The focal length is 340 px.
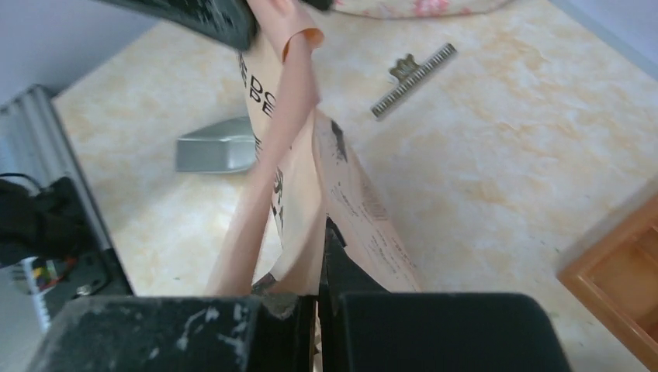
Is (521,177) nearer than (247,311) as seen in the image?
No

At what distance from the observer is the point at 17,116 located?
59.0 cm

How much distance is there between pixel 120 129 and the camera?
542 mm

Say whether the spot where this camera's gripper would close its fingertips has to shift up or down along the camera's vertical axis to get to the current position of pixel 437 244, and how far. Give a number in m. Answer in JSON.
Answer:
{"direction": "down", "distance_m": 0.047}

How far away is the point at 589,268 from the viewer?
1.065ft

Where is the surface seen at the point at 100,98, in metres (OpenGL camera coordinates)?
(-0.391, 0.155, -0.568)

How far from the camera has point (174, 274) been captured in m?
0.456

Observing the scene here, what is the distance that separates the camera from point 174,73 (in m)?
0.551

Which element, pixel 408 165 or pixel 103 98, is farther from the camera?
pixel 103 98

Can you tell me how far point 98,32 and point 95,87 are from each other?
0.101 meters

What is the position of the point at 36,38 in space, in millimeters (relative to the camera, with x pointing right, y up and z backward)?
(-481, 247, -547)

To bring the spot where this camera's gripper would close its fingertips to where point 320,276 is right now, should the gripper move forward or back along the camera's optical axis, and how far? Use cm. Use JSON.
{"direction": "back", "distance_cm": 5.9}

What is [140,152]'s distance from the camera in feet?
1.712

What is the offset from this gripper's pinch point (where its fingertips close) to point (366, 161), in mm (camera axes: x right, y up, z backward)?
(54, 56, -298)

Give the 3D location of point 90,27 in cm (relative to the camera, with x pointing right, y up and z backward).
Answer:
(-41.6, 28.0, -57.7)

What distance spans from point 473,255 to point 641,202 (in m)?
0.193

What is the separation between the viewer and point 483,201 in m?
0.406

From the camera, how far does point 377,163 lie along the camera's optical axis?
0.444 m

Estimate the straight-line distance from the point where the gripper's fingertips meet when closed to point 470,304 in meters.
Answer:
0.117

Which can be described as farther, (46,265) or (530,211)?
(46,265)

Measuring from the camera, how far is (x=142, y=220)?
19.24 inches

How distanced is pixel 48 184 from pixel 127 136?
0.152 meters

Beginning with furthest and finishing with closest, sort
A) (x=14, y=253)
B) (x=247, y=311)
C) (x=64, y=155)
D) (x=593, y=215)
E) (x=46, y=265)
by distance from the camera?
(x=64, y=155) → (x=46, y=265) → (x=14, y=253) → (x=593, y=215) → (x=247, y=311)

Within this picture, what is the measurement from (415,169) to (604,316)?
248 millimetres

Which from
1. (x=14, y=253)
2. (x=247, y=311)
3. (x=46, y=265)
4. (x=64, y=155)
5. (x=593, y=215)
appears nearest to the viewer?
(x=247, y=311)

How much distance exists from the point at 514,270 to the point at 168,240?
1.468ft

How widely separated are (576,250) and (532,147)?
12.9 cm
